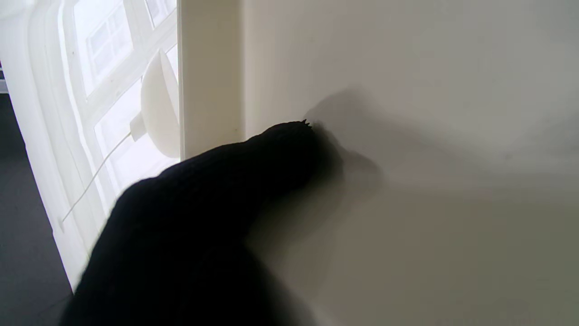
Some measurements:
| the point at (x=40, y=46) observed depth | 47.9 cm |
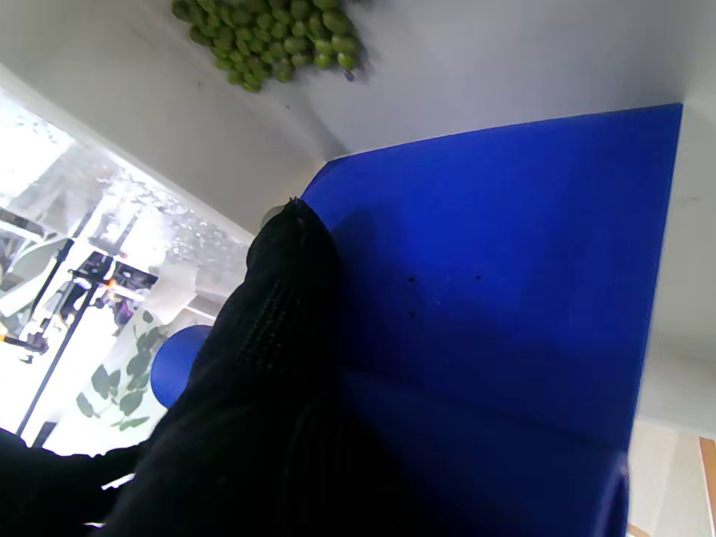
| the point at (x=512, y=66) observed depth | 9.8 cm |
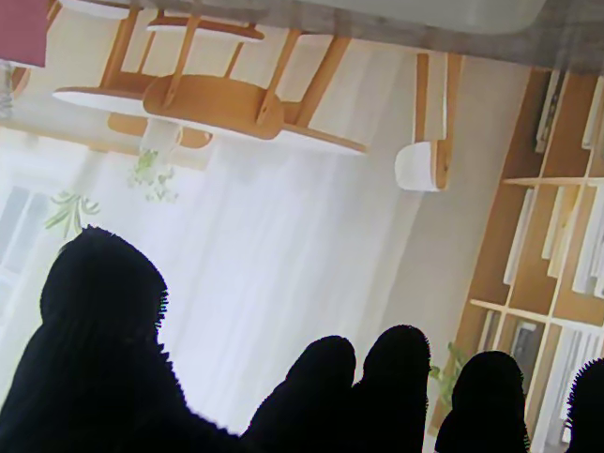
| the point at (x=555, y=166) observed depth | 42.8 cm |
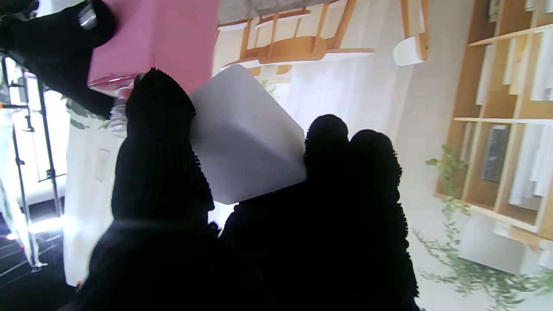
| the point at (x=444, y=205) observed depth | 33.1 cm |
